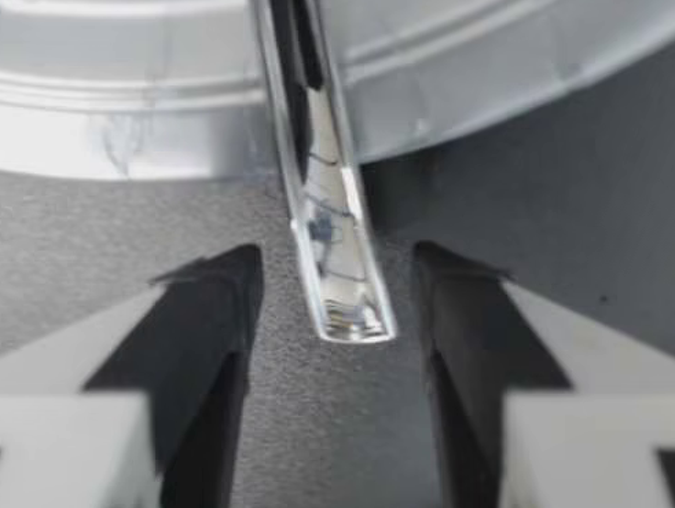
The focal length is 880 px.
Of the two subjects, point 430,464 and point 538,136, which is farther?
point 430,464

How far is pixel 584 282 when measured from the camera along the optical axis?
179mm

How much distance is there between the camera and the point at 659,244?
0.562 feet

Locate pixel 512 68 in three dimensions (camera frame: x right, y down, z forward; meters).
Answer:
(0.028, -0.029, 0.139)

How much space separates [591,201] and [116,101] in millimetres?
88

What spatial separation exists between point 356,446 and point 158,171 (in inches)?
4.07

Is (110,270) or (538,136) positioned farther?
(110,270)

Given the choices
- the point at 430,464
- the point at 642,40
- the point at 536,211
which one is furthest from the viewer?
the point at 430,464

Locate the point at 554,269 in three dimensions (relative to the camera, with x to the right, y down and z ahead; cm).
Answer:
(4.4, 0.3, 17.7)

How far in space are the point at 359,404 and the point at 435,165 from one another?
0.243 feet

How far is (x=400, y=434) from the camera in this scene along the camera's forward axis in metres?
0.220

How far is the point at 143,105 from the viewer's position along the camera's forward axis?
0.478 feet

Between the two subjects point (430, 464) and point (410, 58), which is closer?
point (410, 58)

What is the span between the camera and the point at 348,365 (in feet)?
0.661

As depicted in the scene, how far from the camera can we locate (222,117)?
14.8 centimetres

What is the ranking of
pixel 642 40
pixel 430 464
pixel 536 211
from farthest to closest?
1. pixel 430 464
2. pixel 536 211
3. pixel 642 40

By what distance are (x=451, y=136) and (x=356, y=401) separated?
8.6 cm

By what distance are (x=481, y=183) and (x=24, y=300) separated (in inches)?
4.05

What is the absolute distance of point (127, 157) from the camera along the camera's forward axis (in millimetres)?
151

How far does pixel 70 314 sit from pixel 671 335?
0.132 m

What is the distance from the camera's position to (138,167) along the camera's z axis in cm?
15.2

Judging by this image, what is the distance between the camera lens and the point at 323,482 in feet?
0.785

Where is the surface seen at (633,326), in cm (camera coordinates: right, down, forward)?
(6.3, 1.6, 18.8)
